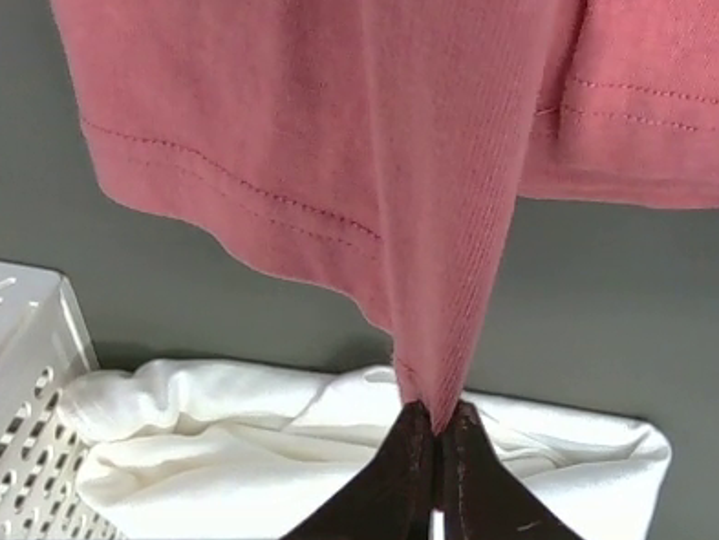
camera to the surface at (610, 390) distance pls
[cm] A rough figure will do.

23 centimeters.

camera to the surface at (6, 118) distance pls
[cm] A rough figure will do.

20 centimeters.

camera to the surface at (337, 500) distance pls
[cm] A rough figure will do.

9 centimeters.

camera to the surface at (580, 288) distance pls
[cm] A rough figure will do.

20 centimeters.

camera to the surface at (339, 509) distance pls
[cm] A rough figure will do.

9 centimeters.

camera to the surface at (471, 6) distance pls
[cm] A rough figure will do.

10 centimeters.

